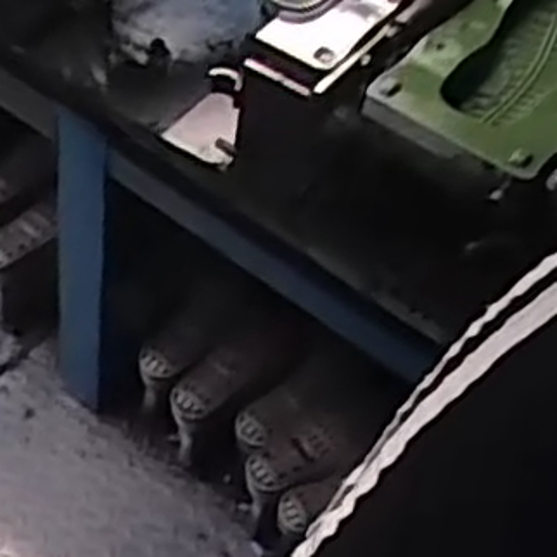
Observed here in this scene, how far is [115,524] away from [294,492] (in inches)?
11.76

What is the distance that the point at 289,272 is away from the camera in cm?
128.7

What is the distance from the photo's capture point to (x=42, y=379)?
72.96 inches

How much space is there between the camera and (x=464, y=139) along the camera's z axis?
1076mm

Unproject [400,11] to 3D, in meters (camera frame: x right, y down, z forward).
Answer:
(0.123, -0.269, 1.198)

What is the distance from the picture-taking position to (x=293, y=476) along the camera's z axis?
159.4 cm

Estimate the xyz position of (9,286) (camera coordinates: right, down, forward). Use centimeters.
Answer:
(-43.5, 1.3, 185.4)

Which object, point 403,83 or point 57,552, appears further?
point 57,552

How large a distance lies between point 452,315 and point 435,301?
0.022 m

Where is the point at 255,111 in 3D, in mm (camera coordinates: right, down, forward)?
(-24, -165, 1163)

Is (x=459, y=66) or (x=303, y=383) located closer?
(x=459, y=66)

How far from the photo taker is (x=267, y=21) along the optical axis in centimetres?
114.3

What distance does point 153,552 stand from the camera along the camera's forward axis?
5.480 feet

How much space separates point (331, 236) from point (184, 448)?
63.4 cm

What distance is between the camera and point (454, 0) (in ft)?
4.092

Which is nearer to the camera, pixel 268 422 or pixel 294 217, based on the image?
pixel 294 217

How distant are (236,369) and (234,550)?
0.279 metres

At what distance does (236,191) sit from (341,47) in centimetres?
19.3

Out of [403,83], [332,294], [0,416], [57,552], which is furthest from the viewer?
[0,416]

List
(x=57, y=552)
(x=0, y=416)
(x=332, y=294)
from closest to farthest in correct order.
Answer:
(x=332, y=294) → (x=57, y=552) → (x=0, y=416)

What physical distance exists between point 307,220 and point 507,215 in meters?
0.232

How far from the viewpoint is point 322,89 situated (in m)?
1.119

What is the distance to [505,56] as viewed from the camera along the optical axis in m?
1.214
